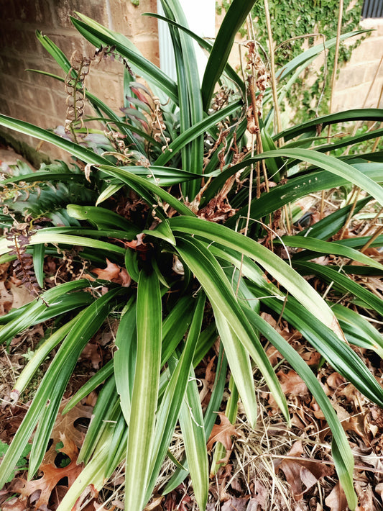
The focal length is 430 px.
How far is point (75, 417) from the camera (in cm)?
81.0
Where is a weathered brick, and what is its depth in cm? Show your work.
Pixel: (67, 42)
Edges: (47, 34), (82, 47)
Span in the image = √((82 - 47)² + (47 - 34)²) = 37 px
Physical span ≈ 12.0 cm
Depth = focal length × physical span / span in the image = 430 × 12.0 / 37 = 139.5 cm
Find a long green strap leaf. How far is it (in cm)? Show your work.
Pixel: (175, 395)
Edges: (146, 496), (202, 294)
Span in the image = √((202 - 146)² + (496 - 294)²) = 210 px
Physical span ≈ 32.8 cm
Depth = focal length × physical span / span in the image = 430 × 32.8 / 210 = 67.2 cm
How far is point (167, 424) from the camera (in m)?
0.663
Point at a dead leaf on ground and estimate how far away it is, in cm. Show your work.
Pixel: (67, 429)
Edges: (44, 463), (82, 405)
Span in the image = √((82 - 44)² + (463 - 405)²) = 69 px
Physical span ≈ 12.7 cm
Depth = focal length × physical span / span in the image = 430 × 12.7 / 69 = 79.1 cm
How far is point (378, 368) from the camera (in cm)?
87.9
